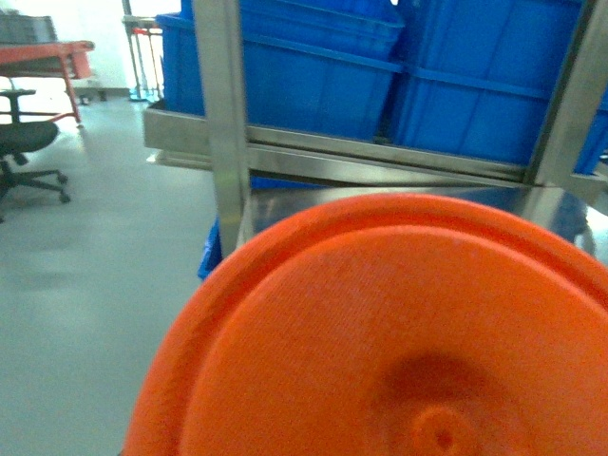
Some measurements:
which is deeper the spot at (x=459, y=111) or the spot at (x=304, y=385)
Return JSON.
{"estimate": "spot at (x=459, y=111)"}
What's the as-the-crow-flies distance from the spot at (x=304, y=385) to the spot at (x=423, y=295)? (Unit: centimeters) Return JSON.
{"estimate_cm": 3.4}
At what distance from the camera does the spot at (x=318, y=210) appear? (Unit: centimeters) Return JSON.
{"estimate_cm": 9.6}
